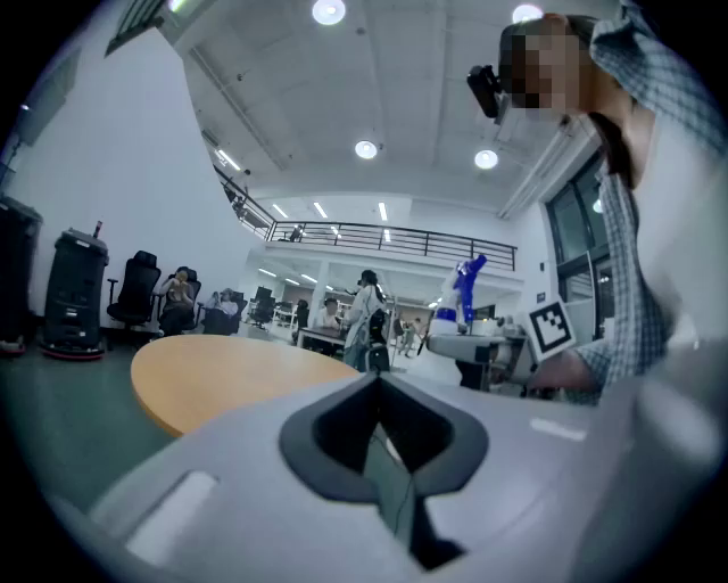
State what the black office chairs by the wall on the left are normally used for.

They are normally used for sitting on.

Would you say the railed balcony @ (388, 240) lies more than 2 metres from where the camera is?

yes

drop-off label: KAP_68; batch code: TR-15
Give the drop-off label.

The drop-off label is KAP_68.

Between the point at (314, 361) and the point at (218, 243), which is at greater depth?

point at (218, 243)

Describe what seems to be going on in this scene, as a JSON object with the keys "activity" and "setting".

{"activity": "a person wearing a head-mounted device seems to be working with a robot gripper", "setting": "a large indoor workspace"}

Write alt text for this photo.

A fisheye view of a large, high-ceilinged indoor space with a round-edged wooden tabletop, several people and a blue robot arm.

